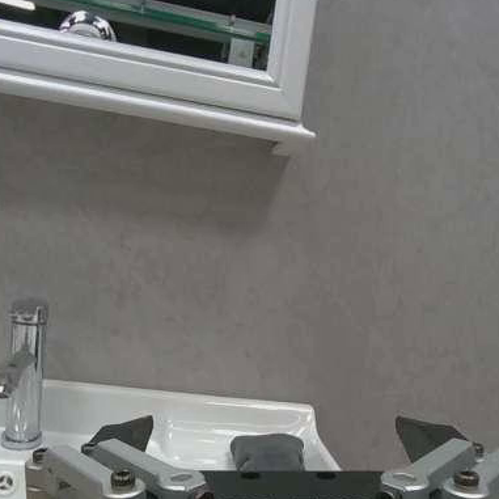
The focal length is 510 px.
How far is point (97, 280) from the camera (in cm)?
72.8
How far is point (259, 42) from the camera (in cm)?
63.9
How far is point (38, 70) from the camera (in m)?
0.576
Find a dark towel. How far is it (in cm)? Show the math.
Position in the image: (269, 449)
Endpoints: (231, 454), (303, 451)
Size in pixels = √((303 - 231)² + (454 - 451)²) = 72 px
Actual size ≈ 9.3 cm
Distance = focal length × actual size / size in pixels = 510 × 9.3 / 72 = 65.9 cm
